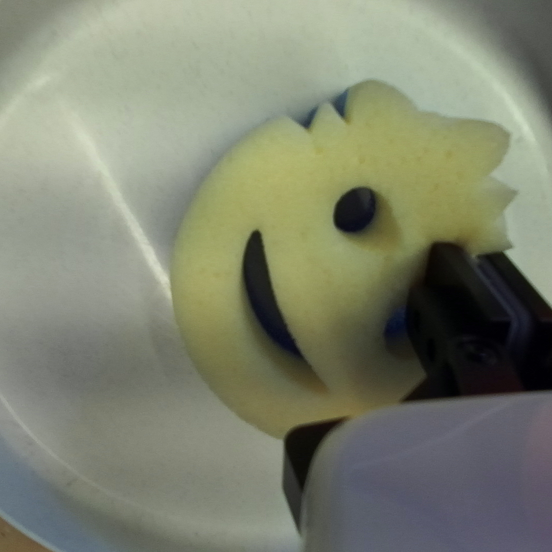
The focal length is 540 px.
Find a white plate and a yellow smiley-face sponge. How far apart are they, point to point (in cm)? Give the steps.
White plate: at (8, 230), depth ≈ 18.6 cm
Yellow smiley-face sponge: at (322, 253), depth ≈ 15.5 cm
Offset in the image plane ≈ 10.4 cm
Depth offset = 18.6 - 15.5 = 3.1 cm
Total distance = √(offset in the image plane² + depth offset²) = √(10.4² + 3.1²) = 10.9 cm
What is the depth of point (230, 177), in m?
0.15
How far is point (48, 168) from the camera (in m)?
0.18
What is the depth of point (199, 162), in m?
0.18
